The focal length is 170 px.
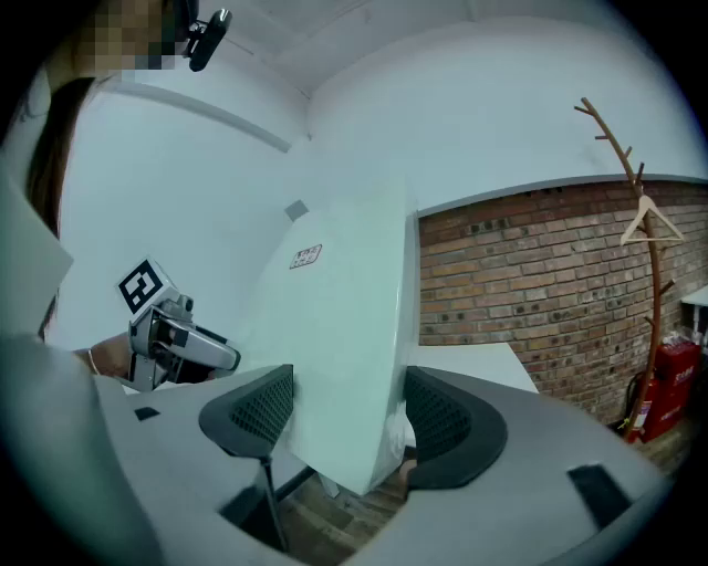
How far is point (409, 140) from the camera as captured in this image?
677 millimetres

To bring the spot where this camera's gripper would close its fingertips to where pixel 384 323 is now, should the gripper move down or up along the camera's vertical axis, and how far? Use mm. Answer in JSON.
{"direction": "up", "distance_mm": 30}

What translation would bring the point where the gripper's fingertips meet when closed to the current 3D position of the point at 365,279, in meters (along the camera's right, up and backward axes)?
(0.015, 0.055, -0.003)

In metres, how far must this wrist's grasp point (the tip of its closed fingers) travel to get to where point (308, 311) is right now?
0.042

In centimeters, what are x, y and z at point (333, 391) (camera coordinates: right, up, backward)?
(-1.1, -5.9, -8.1)

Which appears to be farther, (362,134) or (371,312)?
(362,134)

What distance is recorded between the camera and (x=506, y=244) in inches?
23.66

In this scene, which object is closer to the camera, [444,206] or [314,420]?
[314,420]

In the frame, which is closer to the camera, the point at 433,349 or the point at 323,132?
the point at 433,349

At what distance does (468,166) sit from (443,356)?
0.860 m

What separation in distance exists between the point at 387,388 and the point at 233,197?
96.5cm

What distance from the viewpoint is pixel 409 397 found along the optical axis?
0.257 ft

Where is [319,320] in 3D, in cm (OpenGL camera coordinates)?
(-2.3, -2.5, -11.0)

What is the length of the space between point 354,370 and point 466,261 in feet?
2.755

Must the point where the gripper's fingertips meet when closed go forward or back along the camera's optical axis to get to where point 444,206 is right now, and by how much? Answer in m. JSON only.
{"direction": "forward", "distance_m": 0.545}

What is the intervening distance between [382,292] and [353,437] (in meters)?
0.080

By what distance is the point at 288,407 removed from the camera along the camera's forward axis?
81 millimetres

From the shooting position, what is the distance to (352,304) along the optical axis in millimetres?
105

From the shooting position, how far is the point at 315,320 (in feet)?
0.364

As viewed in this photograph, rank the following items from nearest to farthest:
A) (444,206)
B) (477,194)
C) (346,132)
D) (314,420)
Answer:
(314,420)
(477,194)
(444,206)
(346,132)

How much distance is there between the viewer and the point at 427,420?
60mm

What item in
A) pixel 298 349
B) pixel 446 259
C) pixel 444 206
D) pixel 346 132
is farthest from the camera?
pixel 346 132

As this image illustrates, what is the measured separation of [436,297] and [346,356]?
0.819 m

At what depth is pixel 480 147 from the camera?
506 millimetres

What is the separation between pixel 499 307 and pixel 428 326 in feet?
1.169

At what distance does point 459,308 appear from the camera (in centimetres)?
72.6

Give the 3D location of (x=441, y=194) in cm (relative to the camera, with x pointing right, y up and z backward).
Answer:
(38.3, 38.3, -62.5)
